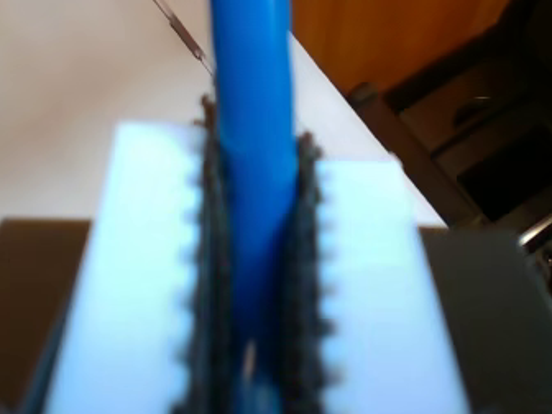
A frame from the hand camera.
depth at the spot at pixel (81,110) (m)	1.84
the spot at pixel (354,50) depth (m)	3.40
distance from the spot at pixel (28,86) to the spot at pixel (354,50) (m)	1.74
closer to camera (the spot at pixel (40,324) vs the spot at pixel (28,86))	spot at pixel (40,324)
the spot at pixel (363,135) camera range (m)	1.84
